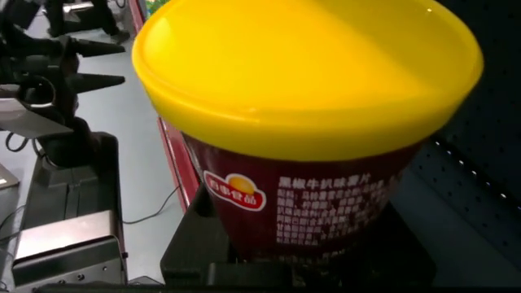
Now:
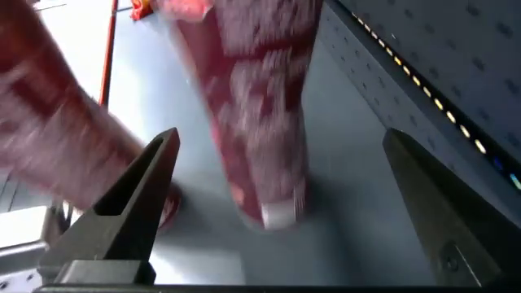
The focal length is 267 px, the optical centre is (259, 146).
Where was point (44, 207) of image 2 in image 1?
[109, 211]
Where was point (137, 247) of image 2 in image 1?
on the gripper
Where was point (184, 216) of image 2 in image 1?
hidden
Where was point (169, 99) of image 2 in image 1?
hidden
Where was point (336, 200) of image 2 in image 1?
hidden
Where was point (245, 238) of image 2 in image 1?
hidden
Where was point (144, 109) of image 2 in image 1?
hidden
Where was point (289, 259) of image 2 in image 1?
hidden
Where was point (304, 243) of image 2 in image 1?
hidden
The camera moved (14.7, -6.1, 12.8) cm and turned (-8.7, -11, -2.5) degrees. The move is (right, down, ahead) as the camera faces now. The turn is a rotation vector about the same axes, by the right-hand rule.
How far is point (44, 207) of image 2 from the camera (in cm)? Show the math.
Match in image 1: (109, 211)
Lens distortion: small
Without the rotation = (109, 211) rotated by (8.7, 11, 2.5) degrees = (172, 161)
Parallax in x = 172 − 44 = 128 px
Pixels from centre = 172 − 259 = -87 px
Depth = (focal length × move right − pixels from centre × move ahead) ÷ parallax = (267 × 14.7 − (-87) × 12.8) ÷ 128 = (3924.9 − (-1113.6)) ÷ 128 = 5038.5 ÷ 128 = 39.4 cm
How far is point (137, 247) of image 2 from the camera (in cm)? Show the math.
Match in image 1: it moves with the camera, so can't triangulate
Estimated depth ≈ 8.4 cm
